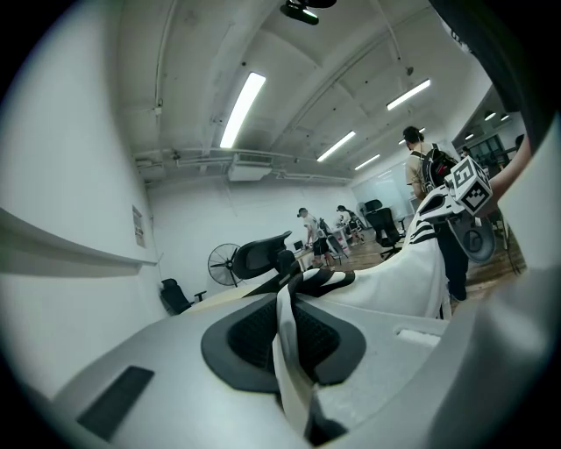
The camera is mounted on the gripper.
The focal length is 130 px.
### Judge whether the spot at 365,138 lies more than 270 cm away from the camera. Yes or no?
Yes

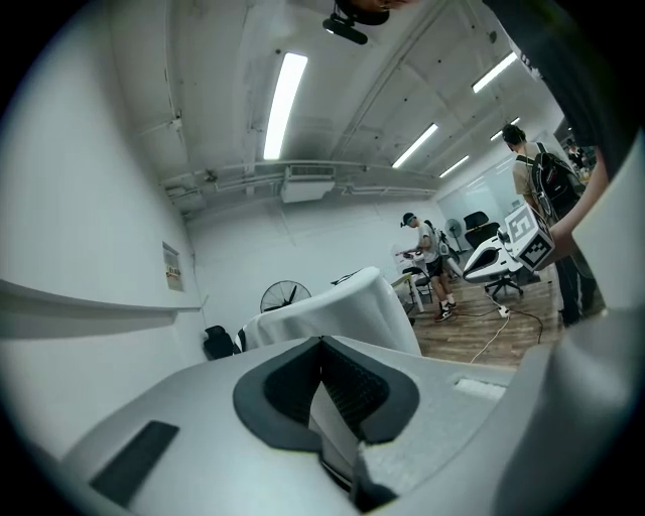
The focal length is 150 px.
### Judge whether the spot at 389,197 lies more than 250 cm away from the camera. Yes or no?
Yes

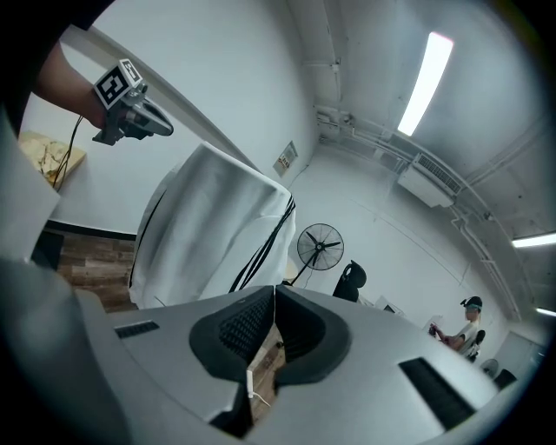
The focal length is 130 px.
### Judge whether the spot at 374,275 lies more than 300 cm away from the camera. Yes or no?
No

